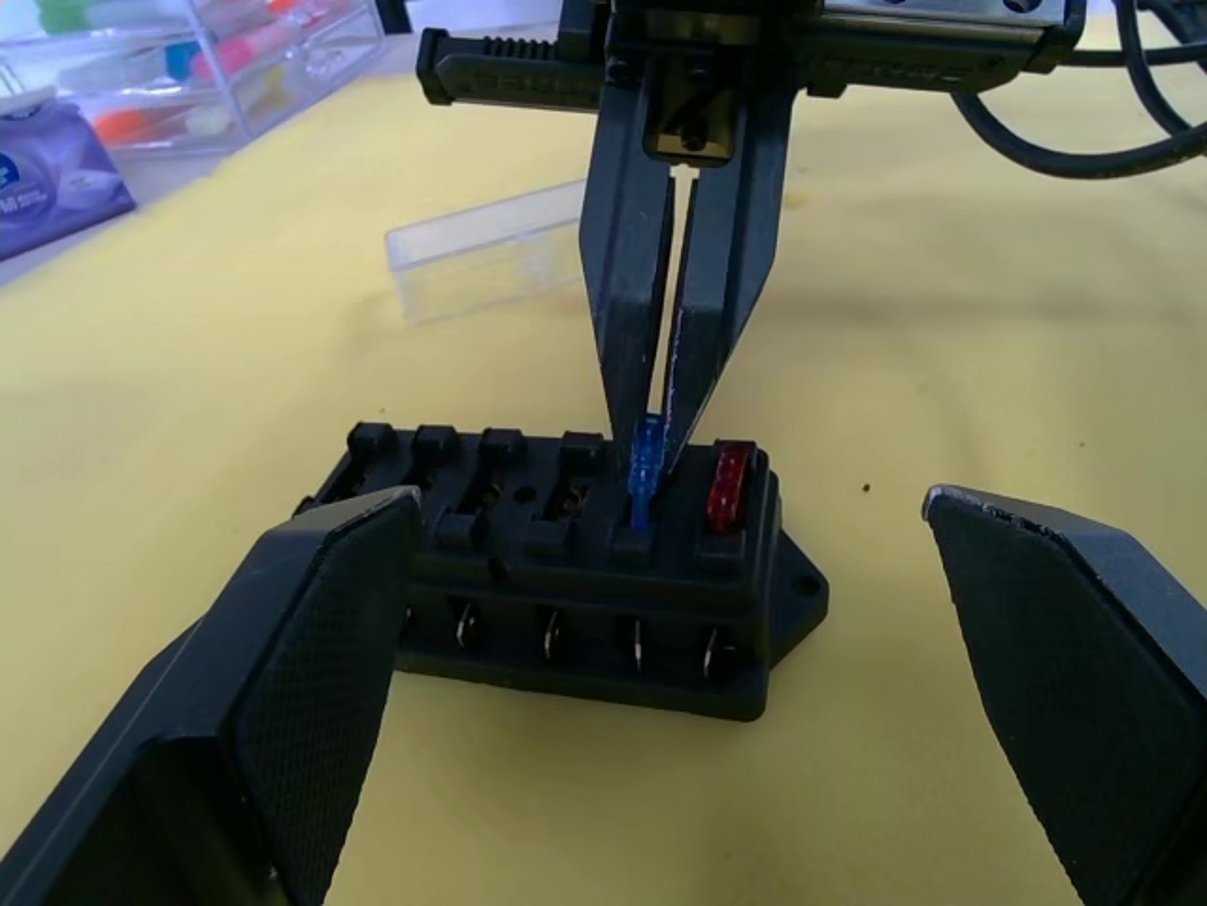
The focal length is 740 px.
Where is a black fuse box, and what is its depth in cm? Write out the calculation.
Pixel: (538, 593)
Opposite edges: (554, 691), (570, 433)
Span in pixels = √((570 − 554)² + (691 − 433)²) = 258 px
Physical span ≈ 4.8 cm
Distance = focal length × physical span ÷ span in pixels = 740 × 4.8 ÷ 258 = 13.8 cm
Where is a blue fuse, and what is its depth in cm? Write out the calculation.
Pixel: (651, 433)
Opposite edges: (637, 529), (653, 415)
Span in pixels = √((653 − 637)² + (529 − 415)²) = 115 px
Physical span ≈ 2.0 cm
Distance = focal length × physical span ÷ span in pixels = 740 × 2.0 ÷ 115 = 12.9 cm
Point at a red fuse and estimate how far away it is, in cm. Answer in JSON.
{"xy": [723, 510], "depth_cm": 12.5}
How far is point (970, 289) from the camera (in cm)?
22.4
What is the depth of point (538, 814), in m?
0.12
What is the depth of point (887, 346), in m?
0.21
